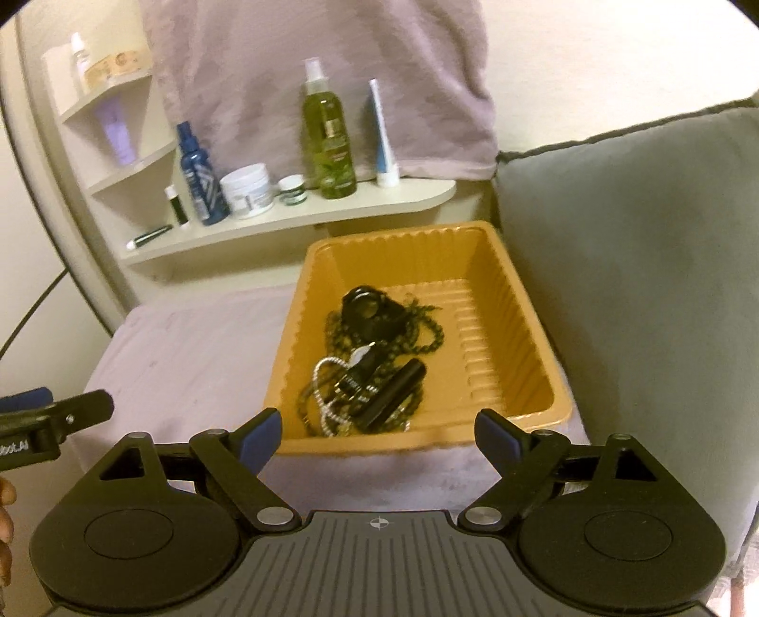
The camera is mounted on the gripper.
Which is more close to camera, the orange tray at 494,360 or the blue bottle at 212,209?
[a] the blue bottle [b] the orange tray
b
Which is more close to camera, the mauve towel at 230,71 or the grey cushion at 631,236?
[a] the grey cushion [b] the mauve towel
a
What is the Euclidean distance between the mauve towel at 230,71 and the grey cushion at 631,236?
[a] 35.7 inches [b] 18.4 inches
b
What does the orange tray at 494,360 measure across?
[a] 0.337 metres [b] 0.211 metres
b
